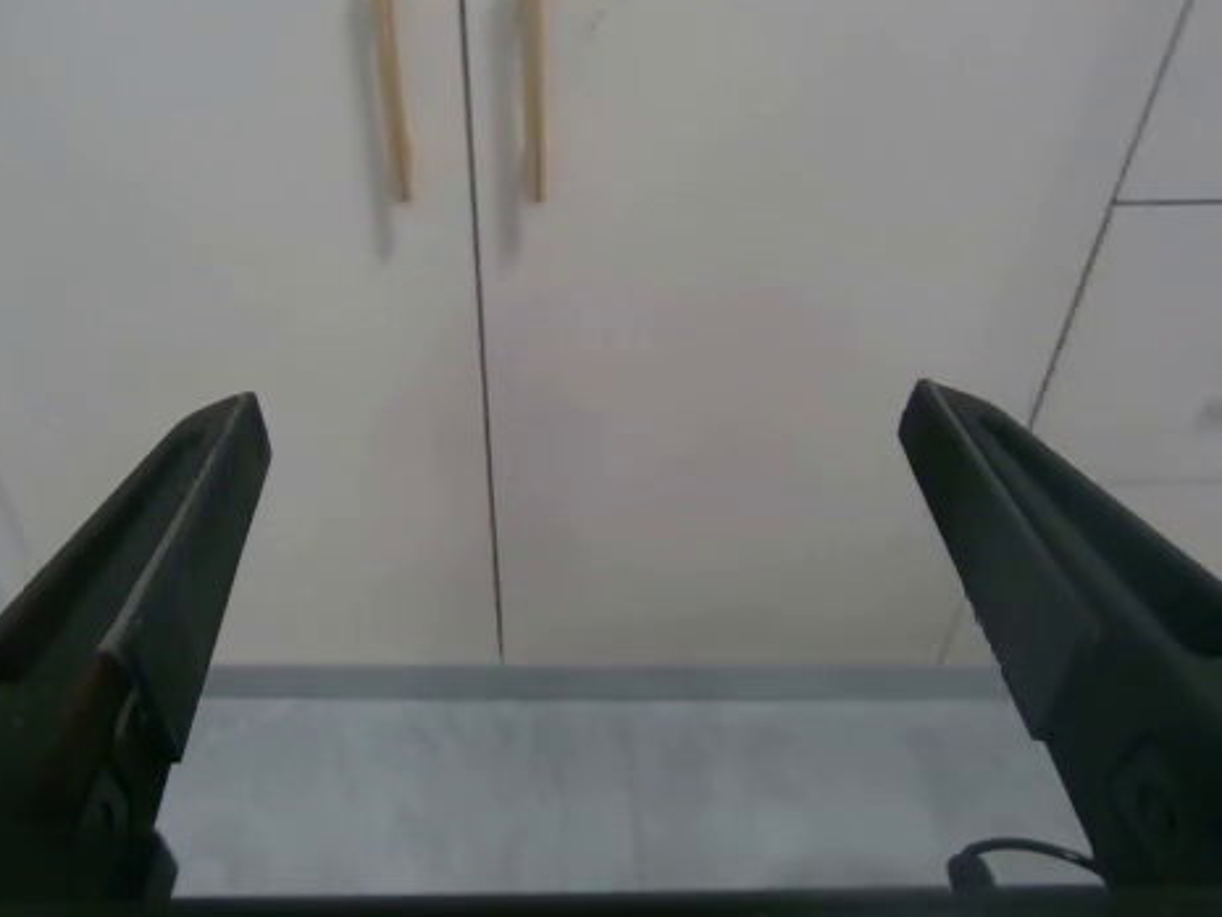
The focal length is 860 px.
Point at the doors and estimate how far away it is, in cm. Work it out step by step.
Pixel: (742, 285)
Endpoints: (490, 317), (1063, 317)
Span in the image = 1063 - 490 = 573 px
Actual span ≈ 40.0 cm
Depth = focal length · actual span / span in the image = 860 · 40.0 / 573 = 60.0 cm
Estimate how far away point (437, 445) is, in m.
0.66
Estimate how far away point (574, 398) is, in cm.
63.4
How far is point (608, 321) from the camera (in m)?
0.59
